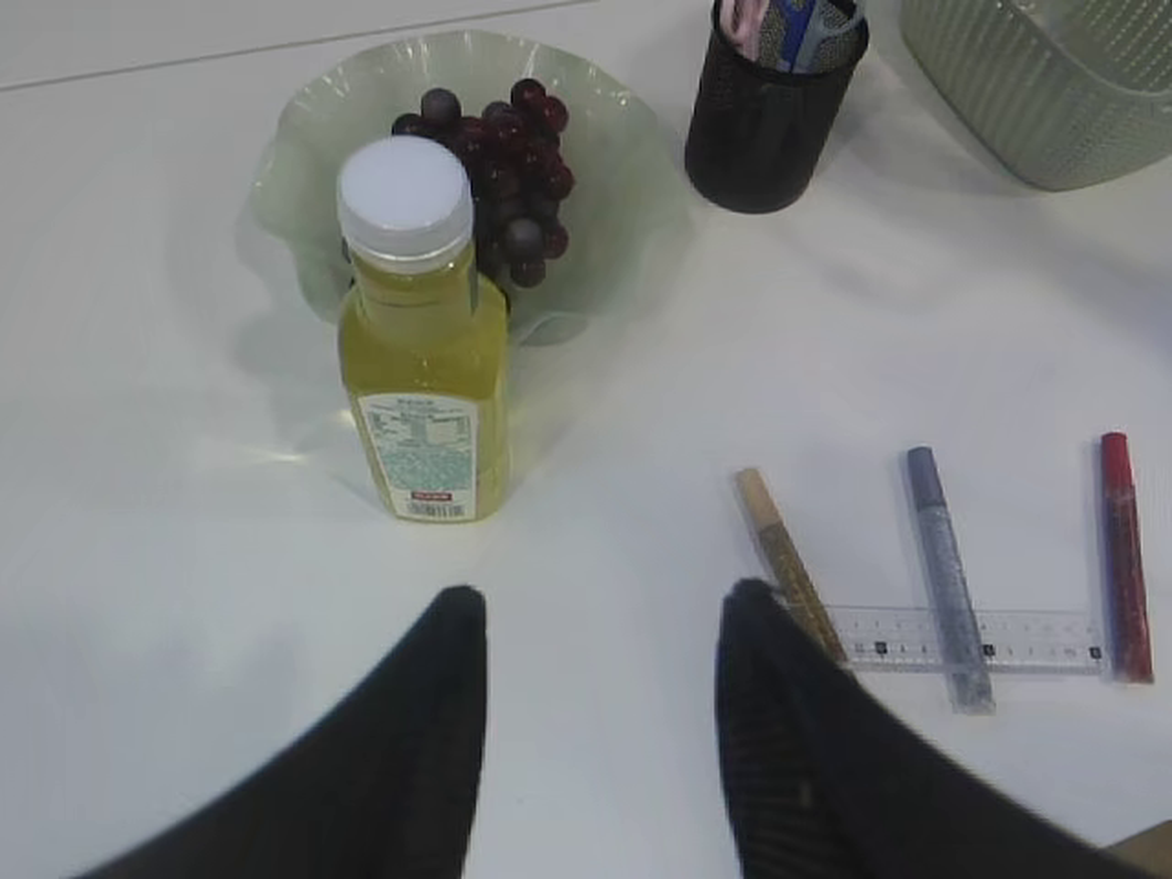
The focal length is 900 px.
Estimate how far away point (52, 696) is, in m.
0.382
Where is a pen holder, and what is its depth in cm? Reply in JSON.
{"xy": [762, 123], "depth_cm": 49.0}
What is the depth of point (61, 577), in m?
0.407
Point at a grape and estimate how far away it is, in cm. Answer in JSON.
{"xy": [442, 110], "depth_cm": 42.6}
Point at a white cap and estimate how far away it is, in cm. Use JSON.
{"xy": [405, 193], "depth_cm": 26.8}
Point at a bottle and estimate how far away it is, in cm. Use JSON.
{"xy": [425, 321], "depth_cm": 30.3}
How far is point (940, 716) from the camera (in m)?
0.407
